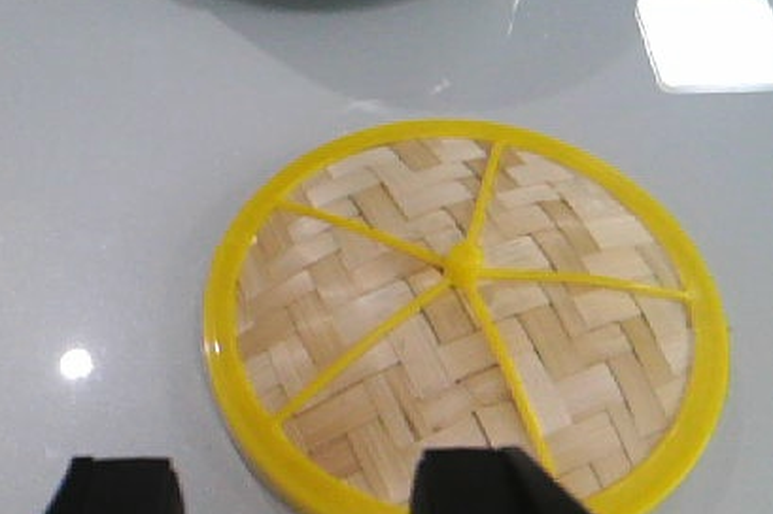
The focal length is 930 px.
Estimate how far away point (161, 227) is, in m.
0.46
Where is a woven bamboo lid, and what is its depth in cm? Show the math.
Position in the image: (435, 282)
Edges: (210, 367), (717, 297)
Size in the image = √((717 - 210)² + (367 - 297)²) = 512 px
Actual size ≈ 21.8 cm
Distance = focal length · actual size / size in the image = 930 · 21.8 / 512 = 39.6 cm
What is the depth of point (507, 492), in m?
0.10
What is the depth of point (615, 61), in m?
0.52
